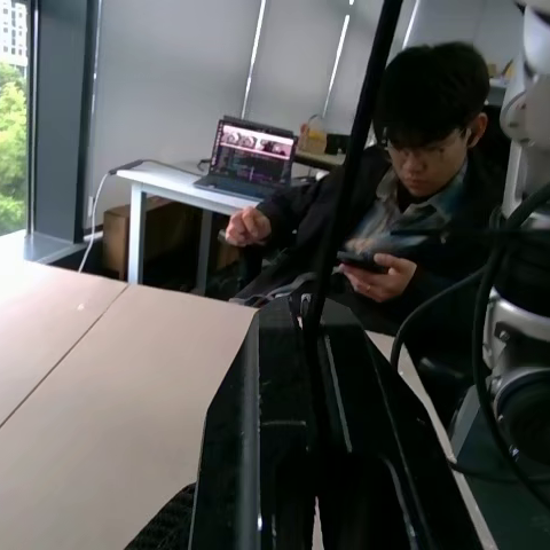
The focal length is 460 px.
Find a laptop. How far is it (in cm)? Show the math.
Location: (251, 159)
Edges: (212, 151), (290, 169)
Size in pixels = sqrt((290 - 212)**2 + (169 - 151)**2) = 80 px
Actual size ~ 27.8 cm
Distance from the camera = focal length * actual size / size in pixels = 460 * 27.8 / 80 = 159.8 cm
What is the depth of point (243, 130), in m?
1.557
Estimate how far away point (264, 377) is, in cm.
6.7
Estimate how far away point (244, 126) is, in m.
1.557
